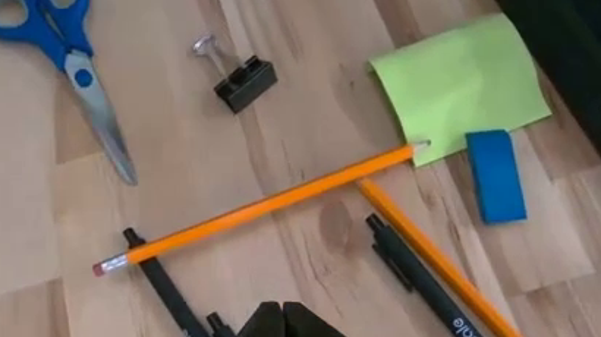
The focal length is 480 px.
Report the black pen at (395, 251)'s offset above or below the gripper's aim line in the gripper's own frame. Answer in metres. 0.032 m down
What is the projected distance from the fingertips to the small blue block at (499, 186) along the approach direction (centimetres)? 13.5 cm
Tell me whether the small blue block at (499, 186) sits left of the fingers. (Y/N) N
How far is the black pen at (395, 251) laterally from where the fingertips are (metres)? 0.065 m to the right
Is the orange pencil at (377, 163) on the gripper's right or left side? right
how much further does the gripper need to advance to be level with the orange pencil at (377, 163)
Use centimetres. 14.8 cm
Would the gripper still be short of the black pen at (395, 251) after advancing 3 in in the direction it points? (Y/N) Y
